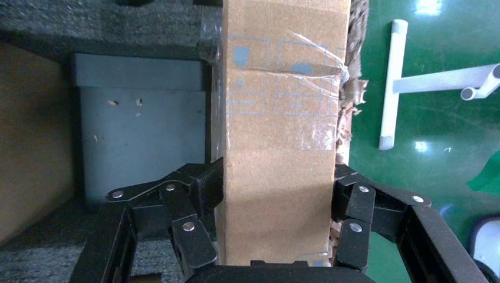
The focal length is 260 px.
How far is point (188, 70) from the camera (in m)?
0.364
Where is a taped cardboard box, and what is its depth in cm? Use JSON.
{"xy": [285, 35], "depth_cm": 11.1}
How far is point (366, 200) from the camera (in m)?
0.104
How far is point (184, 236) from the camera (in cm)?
8.2
